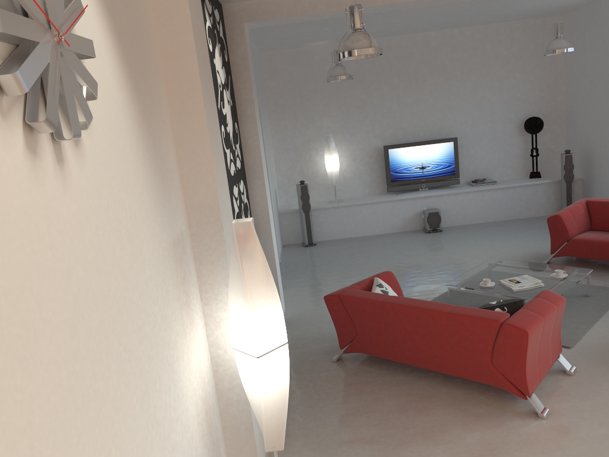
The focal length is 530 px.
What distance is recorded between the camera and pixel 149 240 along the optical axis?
7.78ft

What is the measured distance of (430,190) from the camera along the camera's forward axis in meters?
9.88

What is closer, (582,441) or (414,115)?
(582,441)

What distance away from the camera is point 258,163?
228 inches

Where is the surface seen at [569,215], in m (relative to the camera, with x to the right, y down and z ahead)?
(3.42, -0.17, 6.81)

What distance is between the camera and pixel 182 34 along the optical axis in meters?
2.86

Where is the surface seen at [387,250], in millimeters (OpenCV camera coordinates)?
(1353, 354, 8598)

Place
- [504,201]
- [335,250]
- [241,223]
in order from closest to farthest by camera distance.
[241,223]
[335,250]
[504,201]

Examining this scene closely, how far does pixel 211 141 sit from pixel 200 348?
1.20 meters

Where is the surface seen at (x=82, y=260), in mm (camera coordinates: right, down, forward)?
(-715, 105, 1702)

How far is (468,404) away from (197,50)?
317 centimetres

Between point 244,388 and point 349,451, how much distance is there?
940 mm

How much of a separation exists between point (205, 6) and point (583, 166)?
7627 millimetres

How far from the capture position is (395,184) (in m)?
9.89

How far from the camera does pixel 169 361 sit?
2.47 metres

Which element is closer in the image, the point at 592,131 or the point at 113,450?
the point at 113,450

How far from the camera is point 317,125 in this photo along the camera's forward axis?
9.92 m

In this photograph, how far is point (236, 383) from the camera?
3.29 m

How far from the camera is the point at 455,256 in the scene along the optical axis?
7832 millimetres

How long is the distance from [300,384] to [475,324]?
1652mm

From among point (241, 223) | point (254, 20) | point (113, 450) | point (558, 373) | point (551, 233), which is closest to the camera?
point (113, 450)

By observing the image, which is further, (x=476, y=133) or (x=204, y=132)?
(x=476, y=133)

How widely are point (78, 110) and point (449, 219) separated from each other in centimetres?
858
